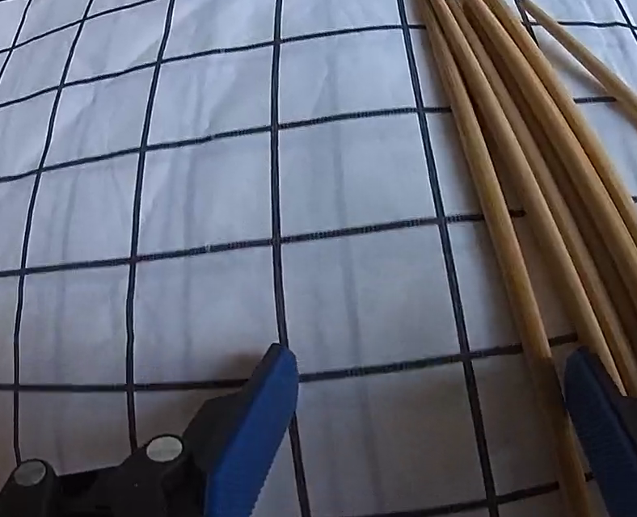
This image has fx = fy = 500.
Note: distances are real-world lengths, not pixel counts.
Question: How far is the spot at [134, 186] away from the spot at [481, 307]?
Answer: Measured in 3D, the distance from the spot at [134, 186] to the spot at [481, 307] is 11.6 cm.

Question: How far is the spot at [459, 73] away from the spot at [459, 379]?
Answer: Measured in 3D, the distance from the spot at [459, 73] to the spot at [459, 379] is 9.9 cm.

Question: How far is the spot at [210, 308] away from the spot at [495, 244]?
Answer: Measured in 3D, the distance from the spot at [210, 308] to the spot at [495, 244] is 8.2 cm.

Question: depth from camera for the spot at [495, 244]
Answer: From where the picture was taken, the spot at [495, 244] is about 13.1 cm away.

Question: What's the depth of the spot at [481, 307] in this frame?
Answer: The spot at [481, 307] is at a depth of 12.8 cm.

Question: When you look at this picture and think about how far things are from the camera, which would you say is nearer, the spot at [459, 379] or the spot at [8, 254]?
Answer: Looking at the spot at [459, 379] and the spot at [8, 254], the camera sits closer to the spot at [459, 379].

